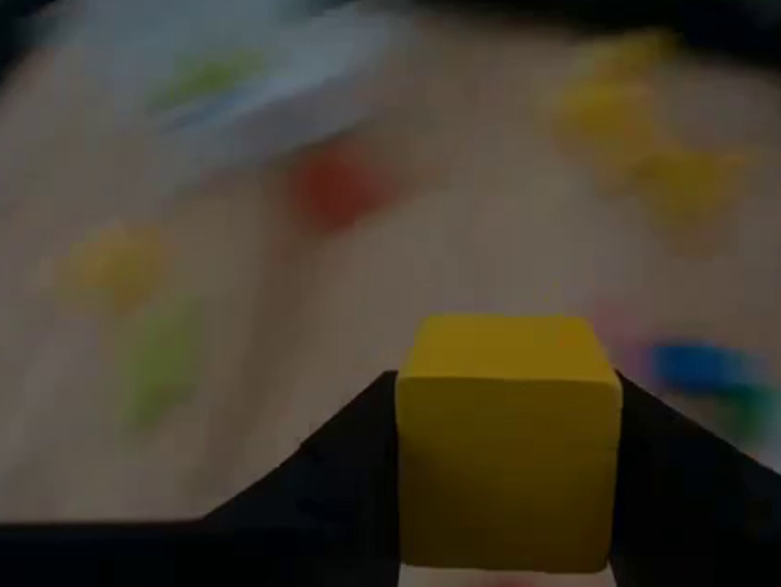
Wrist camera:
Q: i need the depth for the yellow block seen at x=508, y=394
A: 3.0in
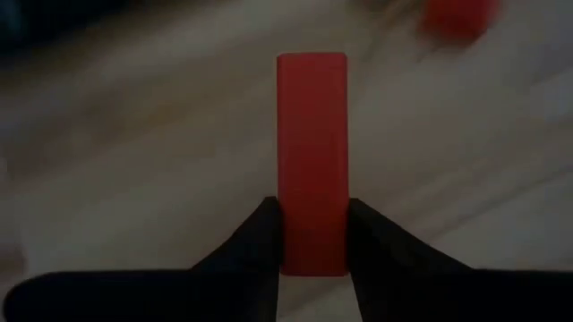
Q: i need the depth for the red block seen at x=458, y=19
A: 5.8in
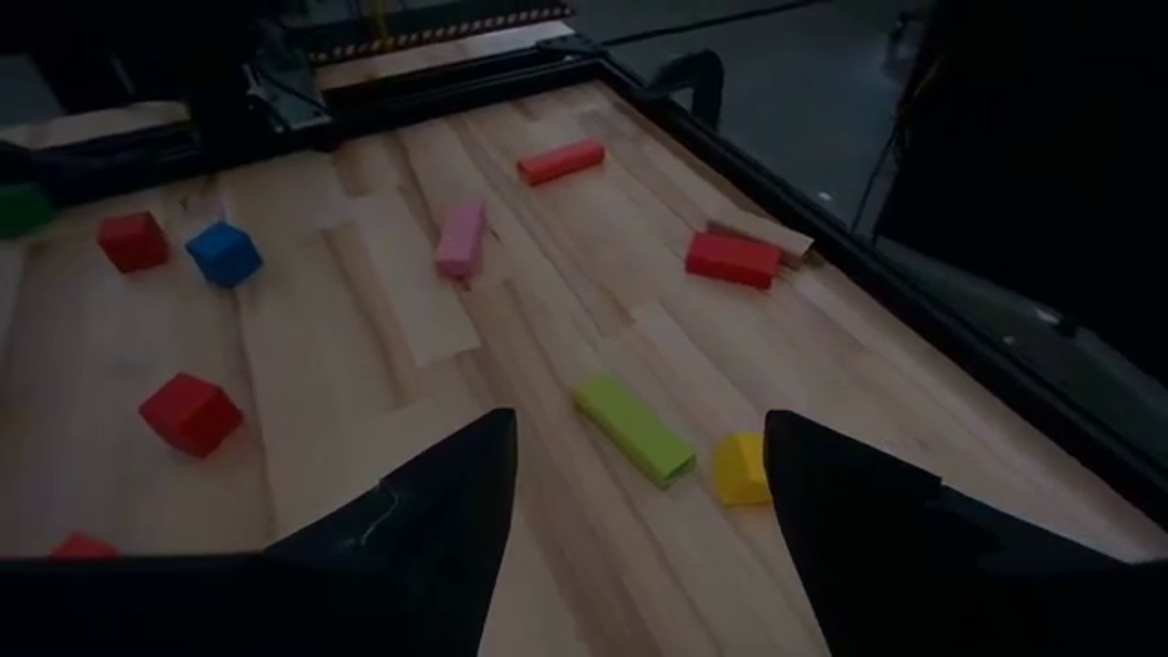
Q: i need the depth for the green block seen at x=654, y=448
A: 12.1in
